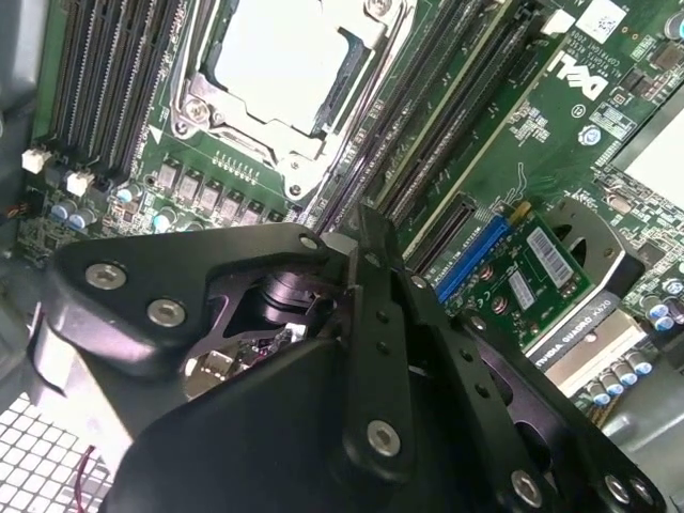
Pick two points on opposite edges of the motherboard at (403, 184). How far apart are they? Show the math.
True size ≈ 29.1 cm
Opposite edges: (27, 184), (674, 184)
Size in the image = 674 - 27 = 647 px
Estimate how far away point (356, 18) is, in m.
0.152
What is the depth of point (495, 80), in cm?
16.0
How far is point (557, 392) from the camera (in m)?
0.108
